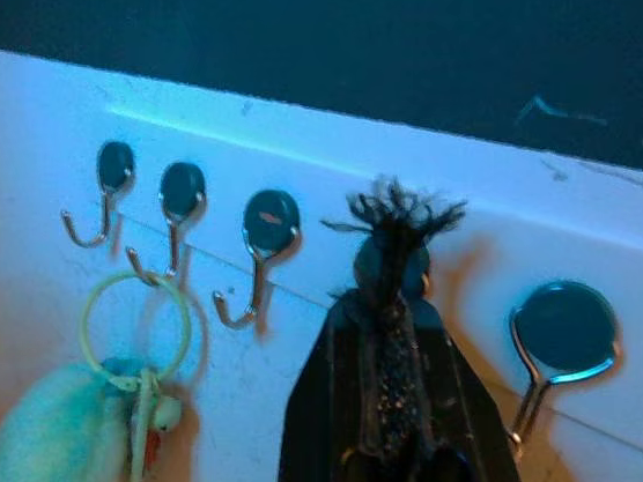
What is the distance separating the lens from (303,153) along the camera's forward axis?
12.7 centimetres

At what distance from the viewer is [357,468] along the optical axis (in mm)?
63

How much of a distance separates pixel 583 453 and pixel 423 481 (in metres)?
0.047

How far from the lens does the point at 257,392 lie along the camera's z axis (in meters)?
0.137

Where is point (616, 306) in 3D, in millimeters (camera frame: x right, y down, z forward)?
(57, 13, 89)

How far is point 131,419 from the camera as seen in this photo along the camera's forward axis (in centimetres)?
16.6

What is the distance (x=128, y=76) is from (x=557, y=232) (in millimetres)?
154

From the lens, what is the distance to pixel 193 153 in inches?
5.91

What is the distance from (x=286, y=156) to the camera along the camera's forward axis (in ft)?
0.426

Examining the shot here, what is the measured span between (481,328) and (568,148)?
0.138 ft

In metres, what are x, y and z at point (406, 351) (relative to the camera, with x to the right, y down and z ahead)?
(0.014, 0.019, 0.078)

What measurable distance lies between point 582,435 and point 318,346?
0.057 m

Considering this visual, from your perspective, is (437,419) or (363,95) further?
(363,95)

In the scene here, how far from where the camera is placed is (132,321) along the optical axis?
0.553 ft

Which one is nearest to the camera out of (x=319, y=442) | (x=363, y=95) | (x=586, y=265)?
(x=319, y=442)

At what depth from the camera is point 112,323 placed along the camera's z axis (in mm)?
176

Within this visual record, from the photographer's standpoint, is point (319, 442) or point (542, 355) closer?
point (319, 442)

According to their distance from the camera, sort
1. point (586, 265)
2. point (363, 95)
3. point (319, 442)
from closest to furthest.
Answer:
point (319, 442) → point (586, 265) → point (363, 95)

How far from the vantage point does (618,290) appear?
89 millimetres

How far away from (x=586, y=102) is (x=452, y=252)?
0.135ft

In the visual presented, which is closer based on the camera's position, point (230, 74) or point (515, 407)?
point (515, 407)

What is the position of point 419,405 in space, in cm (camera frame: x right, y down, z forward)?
(1.5, 2.5, 7.0)

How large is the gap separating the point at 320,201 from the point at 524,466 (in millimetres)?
76
